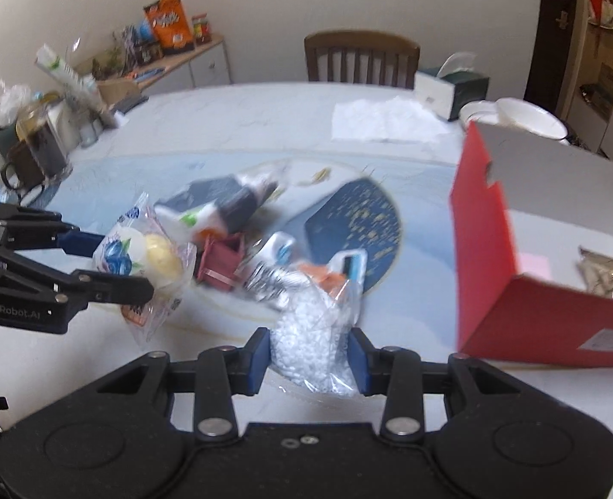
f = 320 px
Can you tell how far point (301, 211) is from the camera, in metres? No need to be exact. Point (301, 211) sits about 0.36 m away.
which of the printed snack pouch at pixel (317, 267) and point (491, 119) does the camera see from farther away Point (491, 119), I'd say.
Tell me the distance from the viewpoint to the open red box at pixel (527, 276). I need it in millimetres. Roughly 148 mm.
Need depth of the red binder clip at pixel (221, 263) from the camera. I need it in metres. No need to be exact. Depth: 0.27 m.
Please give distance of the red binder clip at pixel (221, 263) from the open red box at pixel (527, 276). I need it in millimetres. Just about 231 mm.
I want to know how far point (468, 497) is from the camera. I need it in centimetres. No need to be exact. 3 cm.
